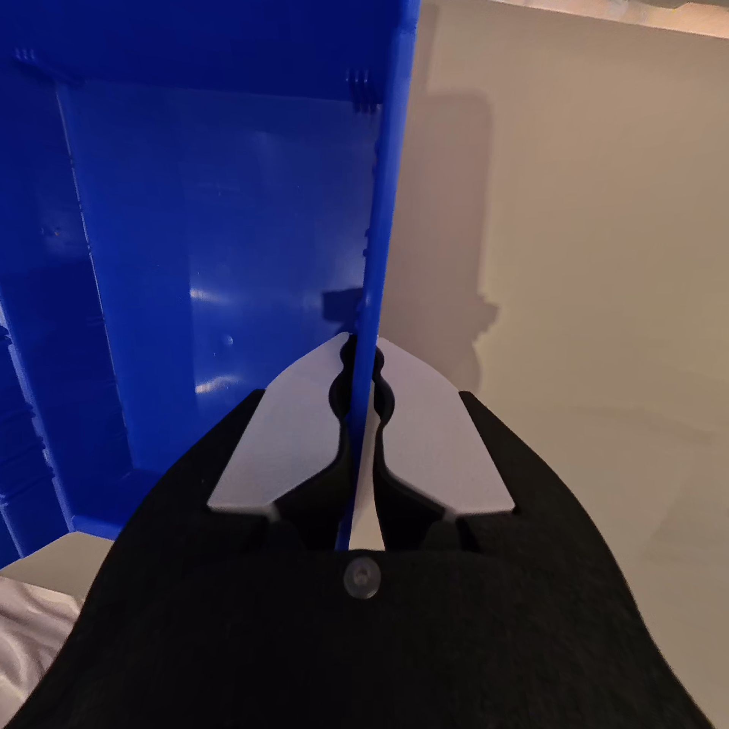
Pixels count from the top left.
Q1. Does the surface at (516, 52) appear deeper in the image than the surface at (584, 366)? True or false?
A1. false

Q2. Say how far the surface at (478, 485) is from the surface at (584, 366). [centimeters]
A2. 14.5 cm

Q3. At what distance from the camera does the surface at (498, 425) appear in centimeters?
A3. 8.3 cm

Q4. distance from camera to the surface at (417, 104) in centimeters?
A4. 14.3 cm

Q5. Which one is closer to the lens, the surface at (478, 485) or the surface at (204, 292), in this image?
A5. the surface at (478, 485)

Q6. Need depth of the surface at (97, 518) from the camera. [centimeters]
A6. 21.4 cm

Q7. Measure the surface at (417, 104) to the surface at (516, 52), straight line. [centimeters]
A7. 4.4 cm

